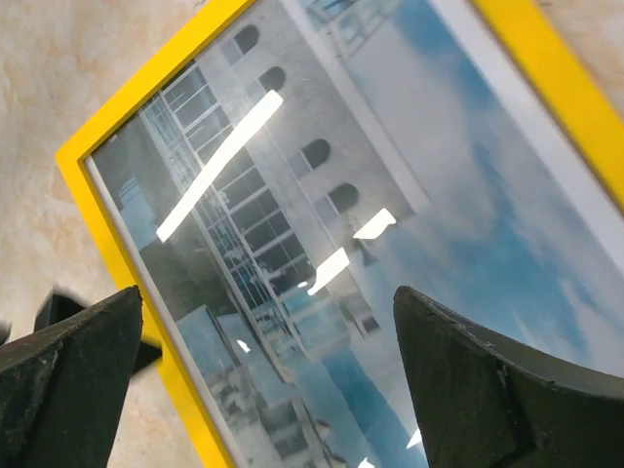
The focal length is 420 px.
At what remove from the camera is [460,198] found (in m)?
0.263

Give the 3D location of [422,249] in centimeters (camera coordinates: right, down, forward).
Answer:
(6.9, 1.0, 27.1)

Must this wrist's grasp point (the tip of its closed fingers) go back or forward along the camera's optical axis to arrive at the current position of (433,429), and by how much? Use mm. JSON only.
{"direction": "back", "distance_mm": 33}

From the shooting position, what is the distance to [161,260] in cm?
32.8

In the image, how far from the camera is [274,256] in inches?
11.80

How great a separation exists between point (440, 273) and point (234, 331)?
151 millimetres

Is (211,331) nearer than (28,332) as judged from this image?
Yes

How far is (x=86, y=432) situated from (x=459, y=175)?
9.22 inches

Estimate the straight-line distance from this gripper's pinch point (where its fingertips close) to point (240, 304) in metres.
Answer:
0.168

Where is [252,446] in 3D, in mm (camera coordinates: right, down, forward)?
(-46, 160, 312)

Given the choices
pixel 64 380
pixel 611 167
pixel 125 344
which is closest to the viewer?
pixel 64 380

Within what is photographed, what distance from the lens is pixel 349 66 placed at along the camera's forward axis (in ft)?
0.919

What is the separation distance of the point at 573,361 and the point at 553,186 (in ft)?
0.327

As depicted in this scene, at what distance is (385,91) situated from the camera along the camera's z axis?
27.4cm

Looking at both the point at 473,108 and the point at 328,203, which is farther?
the point at 328,203

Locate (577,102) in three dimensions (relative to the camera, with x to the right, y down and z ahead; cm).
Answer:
(14.3, -7.1, 23.9)

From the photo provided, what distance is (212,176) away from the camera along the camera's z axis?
1.033ft

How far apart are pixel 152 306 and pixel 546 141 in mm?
296

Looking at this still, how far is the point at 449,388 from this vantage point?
0.105m

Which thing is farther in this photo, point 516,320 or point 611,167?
point 516,320

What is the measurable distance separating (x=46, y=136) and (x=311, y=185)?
265mm

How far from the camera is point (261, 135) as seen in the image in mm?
301

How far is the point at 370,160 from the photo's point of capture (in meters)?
0.279

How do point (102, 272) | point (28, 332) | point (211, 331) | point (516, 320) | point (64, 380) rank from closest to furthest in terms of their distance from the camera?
point (64, 380), point (516, 320), point (211, 331), point (102, 272), point (28, 332)

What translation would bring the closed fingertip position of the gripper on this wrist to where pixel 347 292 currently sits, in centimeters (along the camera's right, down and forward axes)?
(3.9, 1.8, 13.9)

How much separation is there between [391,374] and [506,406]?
0.687ft

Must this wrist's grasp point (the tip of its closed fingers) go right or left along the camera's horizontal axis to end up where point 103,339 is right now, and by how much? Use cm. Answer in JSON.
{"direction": "left", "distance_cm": 4.0}
